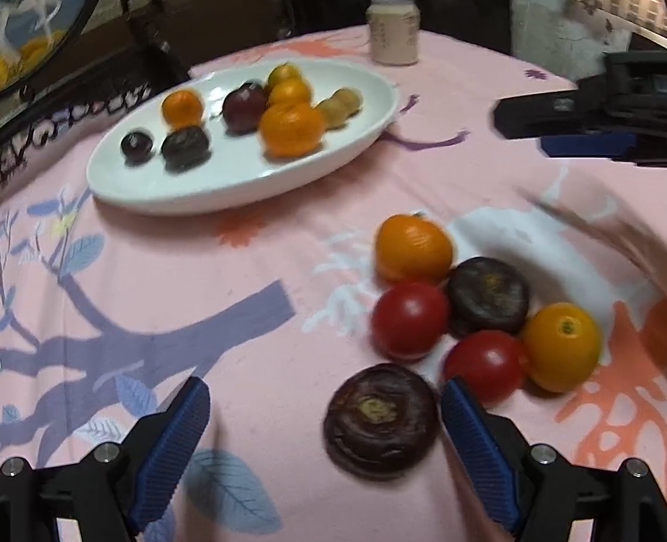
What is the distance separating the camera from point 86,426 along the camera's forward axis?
0.122m

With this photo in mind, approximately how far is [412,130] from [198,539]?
0.299 meters

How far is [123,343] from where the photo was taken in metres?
0.155

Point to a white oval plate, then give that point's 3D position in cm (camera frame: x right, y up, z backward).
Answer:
(213, 188), at (-6.1, 4.2, -17.2)

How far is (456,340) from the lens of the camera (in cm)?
14.5

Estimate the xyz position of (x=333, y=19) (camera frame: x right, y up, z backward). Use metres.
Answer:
(0.016, 1.839, -2.166)

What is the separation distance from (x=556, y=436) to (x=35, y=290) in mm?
309

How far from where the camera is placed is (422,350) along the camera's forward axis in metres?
0.132

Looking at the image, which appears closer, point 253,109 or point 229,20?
point 253,109

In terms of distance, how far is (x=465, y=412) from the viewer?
0.094 metres

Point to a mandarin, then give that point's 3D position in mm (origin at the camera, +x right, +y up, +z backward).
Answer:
[415,247], at (34, 10, -147)

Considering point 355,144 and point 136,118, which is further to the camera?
point 136,118

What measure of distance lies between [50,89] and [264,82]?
0.256 meters

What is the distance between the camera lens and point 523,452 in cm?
7.2

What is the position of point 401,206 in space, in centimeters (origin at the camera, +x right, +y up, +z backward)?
(4.0, 3.9, -20.9)

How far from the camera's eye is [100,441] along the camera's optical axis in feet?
0.387

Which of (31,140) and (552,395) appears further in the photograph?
(31,140)

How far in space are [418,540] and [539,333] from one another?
0.280 ft

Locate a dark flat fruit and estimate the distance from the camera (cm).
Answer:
(487, 296), 13.8 cm

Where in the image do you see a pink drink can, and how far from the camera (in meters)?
(393,31), 0.369 meters

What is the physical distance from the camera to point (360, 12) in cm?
197.6
